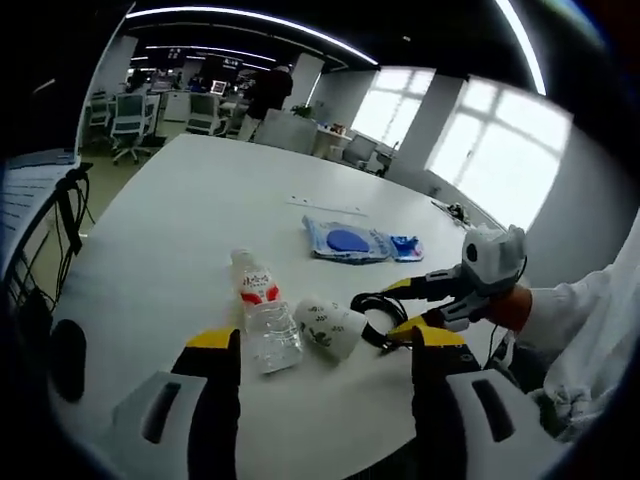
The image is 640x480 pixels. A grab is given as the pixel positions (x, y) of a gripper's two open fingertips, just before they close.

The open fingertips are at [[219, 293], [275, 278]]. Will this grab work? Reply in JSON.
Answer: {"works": true}

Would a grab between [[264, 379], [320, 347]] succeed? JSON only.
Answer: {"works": false, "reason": "slips"}

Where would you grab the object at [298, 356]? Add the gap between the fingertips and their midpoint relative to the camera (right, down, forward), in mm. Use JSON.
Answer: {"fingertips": [[223, 306], [284, 294]], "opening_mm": 85, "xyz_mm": [-90, 78, 246]}

